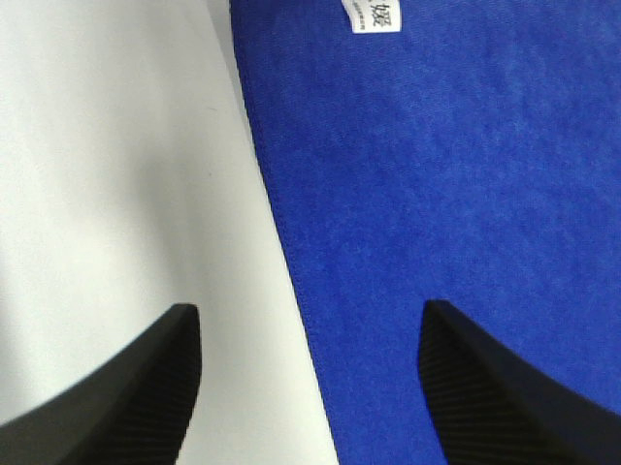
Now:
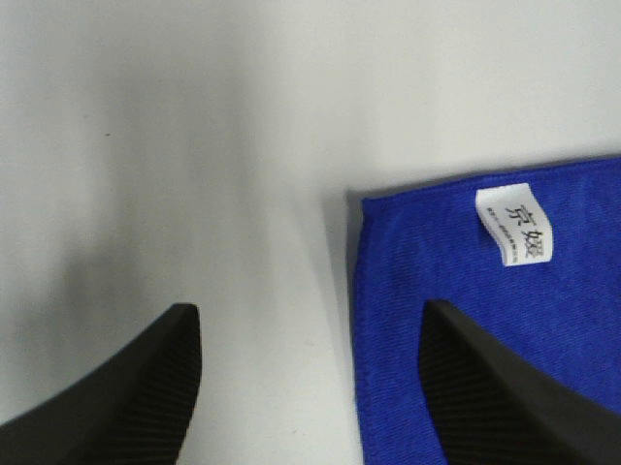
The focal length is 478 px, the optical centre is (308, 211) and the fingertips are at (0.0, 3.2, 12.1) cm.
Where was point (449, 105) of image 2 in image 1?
out of view
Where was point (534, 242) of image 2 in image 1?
[381, 13]
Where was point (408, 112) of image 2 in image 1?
out of view
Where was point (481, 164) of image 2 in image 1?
out of view
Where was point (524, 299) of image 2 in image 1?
[392, 73]
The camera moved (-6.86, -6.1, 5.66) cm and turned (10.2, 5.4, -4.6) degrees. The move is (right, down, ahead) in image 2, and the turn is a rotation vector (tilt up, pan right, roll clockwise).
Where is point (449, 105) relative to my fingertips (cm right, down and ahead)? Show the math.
Same point in image 1: out of view, so can't triangulate
Depth by eye ≈ 19.2 cm
Right of the camera = (x - centre x) * depth / focal length = (449 - 308) * 19.2 / 478 = 5.7 cm
Down from the camera = (y - centre y) * depth / focal length = (105 - 211) * 19.2 / 478 = -4.3 cm
Offset = (right, down, depth) - fingertips = (5.7, -4.3, 19.2) - (0.0, 3.2, 12.1) = (5.7, -7.5, 7.1) cm
Between the fingers? no
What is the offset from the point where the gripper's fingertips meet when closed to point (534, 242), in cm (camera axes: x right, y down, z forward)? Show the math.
Same point in image 1: (381, 13)
Lens distortion: small
Without the rotation = (381, 13) rotated by (-10.2, -5.4, 4.6) degrees = (344, 112)
Disparity in x = 344 - 534 = -190 px
Pixels from centre = 344 - 308 = 36 px
Depth = (focal length * move right - pixels from centre * move ahead) / disparity = (478 * (-6.86) - 36 * 5.66) / (-190) = (-3279.08 - 203.76) / (-190) = -3482.84 / (-190) = 18.3 cm
Right of the camera ≈ 8.5 cm
Down from the camera ≈ 1.2 cm
Offset = (right, down, depth) - fingertips = (8.5, 1.2, 18.3) - (0.0, 3.2, 12.1) = (8.5, -2.0, 6.2) cm
Between the fingers? no
